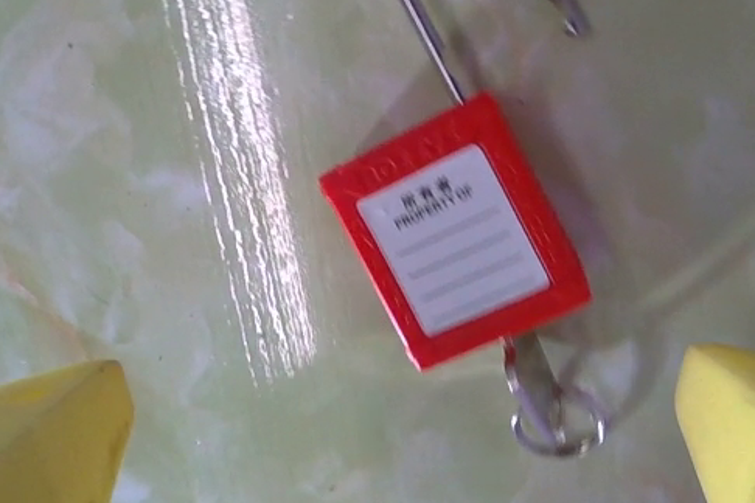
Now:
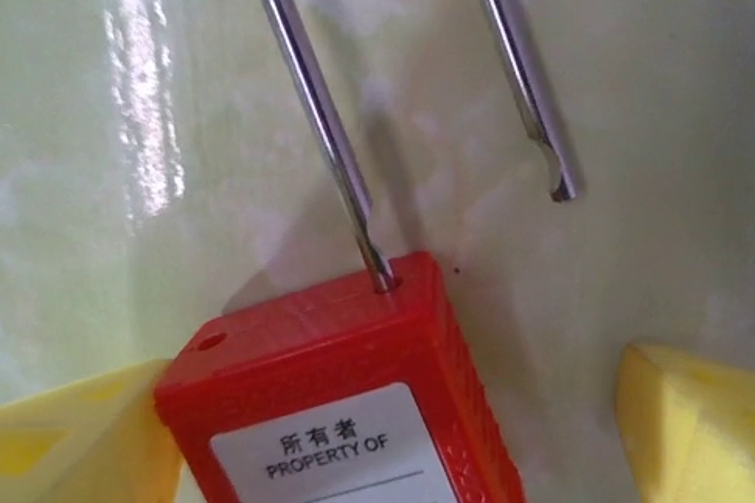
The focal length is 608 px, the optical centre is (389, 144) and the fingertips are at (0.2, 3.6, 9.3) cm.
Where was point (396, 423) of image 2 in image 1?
[475, 176]
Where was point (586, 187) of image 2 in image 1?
[595, 28]
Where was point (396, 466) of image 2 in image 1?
[480, 207]
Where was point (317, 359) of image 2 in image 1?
[420, 136]
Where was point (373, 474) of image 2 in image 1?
[465, 215]
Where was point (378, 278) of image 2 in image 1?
[455, 96]
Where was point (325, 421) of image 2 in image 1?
[429, 181]
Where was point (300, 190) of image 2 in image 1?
[407, 58]
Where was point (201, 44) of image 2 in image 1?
out of view
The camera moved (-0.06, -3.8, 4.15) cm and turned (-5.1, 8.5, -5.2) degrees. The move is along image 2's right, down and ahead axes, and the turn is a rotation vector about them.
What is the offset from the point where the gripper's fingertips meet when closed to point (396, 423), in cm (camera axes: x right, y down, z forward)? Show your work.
Same point in image 1: (475, 176)
Lens distortion: small
With the camera's turn undone = (475, 176) rotated by (5.1, -8.5, 5.2) degrees = (383, 125)
Parallax in y = 125 - 423 = -298 px
Pixels from centre = 125 - 144 = -19 px
Depth = (focal length * move down - pixels from centre * move ahead) / parallax = (608 * (-3.8) - (-19) * 4.15) / (-298) = (-2310.4 - (-78.85)) / (-298) = -2231.55 / (-298) = 7.5 cm
Right of the camera = (x - centre x) * depth / focal length = (396 - 389) * 7.5 / 608 = 0.1 cm
Down from the camera = (y - centre y) * depth / focal length = (423 - 144) * 7.5 / 608 = 3.4 cm
Offset = (right, down, depth) - fingertips = (0.1, 3.4, 7.5) - (0.2, 3.6, 9.3) = (-0.1, -0.2, -1.8) cm
Between the fingers? yes
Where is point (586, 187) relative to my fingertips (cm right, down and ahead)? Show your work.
Same point in image 1: (595, 28)
Lens distortion: small
With the camera's turn undone = (595, 28) rotated by (5.1, -8.5, 5.2) degrees = (513, -9)
Parallax in y = -9 - 187 = -196 px
Pixels from centre = -9 - 144 = -153 px
Depth = (focal length * move down - pixels from centre * move ahead) / parallax = (608 * (-3.8) - (-153) * 4.15) / (-196) = (-2310.4 - (-634.95)) / (-196) = -1675.45 / (-196) = 8.5 cm
Right of the camera = (x - centre x) * depth / focal length = (586 - 389) * 8.5 / 608 = 2.8 cm
Down from the camera = (y - centre y) * depth / focal length = (187 - 144) * 8.5 / 608 = 0.6 cm
Offset = (right, down, depth) - fingertips = (2.8, 0.6, 8.5) - (0.2, 3.6, 9.3) = (2.6, -3.0, -0.8) cm
Between the fingers? no
